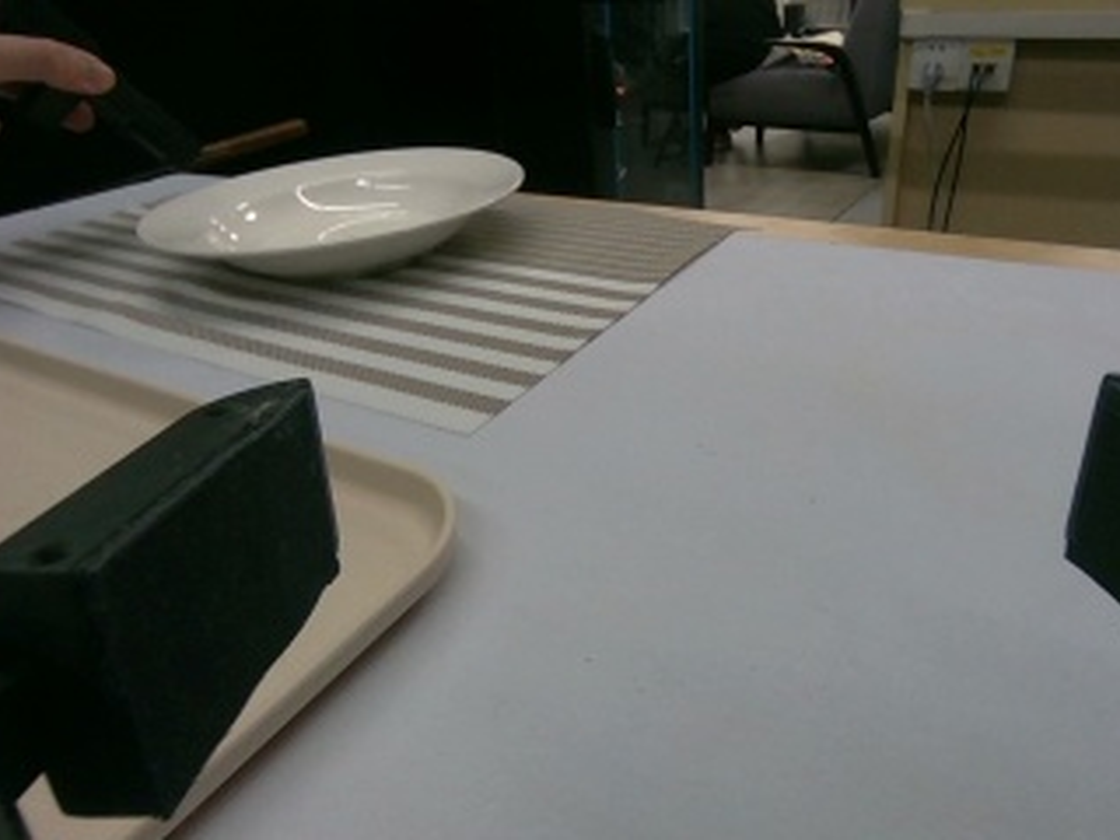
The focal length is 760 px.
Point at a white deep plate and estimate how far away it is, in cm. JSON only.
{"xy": [323, 218], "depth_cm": 49.2}
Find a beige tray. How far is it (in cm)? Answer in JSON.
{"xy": [22, 421], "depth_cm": 29.1}
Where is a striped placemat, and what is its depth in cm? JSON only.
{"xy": [428, 341], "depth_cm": 34.1}
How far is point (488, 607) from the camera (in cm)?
19.9
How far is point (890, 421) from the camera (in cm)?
26.3
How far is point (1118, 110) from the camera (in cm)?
127.2
